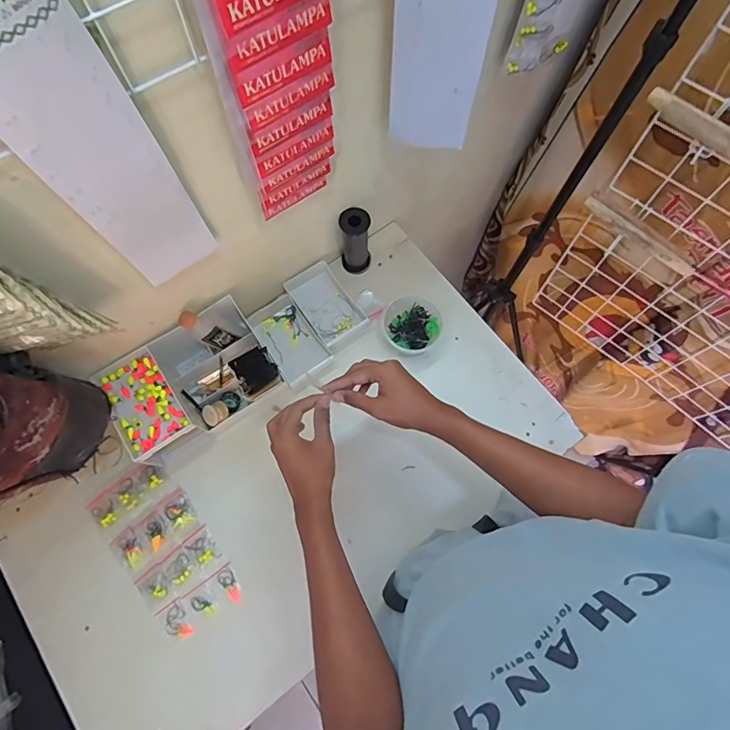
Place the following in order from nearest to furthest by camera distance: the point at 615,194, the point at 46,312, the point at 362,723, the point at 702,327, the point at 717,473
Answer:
the point at 717,473 → the point at 362,723 → the point at 46,312 → the point at 615,194 → the point at 702,327

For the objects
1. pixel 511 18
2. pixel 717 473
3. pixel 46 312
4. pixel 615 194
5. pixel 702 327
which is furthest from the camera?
pixel 702 327

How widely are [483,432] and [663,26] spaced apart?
1.590 feet

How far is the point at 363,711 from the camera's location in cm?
36.9

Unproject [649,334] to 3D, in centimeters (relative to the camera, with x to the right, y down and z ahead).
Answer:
(55.6, -6.0, 87.3)

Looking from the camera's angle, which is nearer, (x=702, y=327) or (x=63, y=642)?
(x=63, y=642)

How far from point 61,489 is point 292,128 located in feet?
2.007

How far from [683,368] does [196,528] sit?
0.930m

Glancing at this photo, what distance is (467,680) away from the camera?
279 mm

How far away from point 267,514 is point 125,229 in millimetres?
449

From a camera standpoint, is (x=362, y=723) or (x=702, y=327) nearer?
(x=362, y=723)

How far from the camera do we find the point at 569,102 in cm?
74.2

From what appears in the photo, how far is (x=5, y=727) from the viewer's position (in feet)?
1.884

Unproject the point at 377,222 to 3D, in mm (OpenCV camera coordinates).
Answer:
(21, -248, 773)

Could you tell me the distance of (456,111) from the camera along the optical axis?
1.755ft

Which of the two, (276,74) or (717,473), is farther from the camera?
(276,74)

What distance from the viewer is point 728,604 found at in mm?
220

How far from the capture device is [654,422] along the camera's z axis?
1077mm

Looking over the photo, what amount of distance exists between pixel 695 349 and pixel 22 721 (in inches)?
46.52

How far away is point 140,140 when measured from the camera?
380mm

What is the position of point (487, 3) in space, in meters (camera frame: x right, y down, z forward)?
(0.117, -0.344, 0.425)

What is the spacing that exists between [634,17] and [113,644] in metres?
1.125

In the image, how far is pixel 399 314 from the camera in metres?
0.737
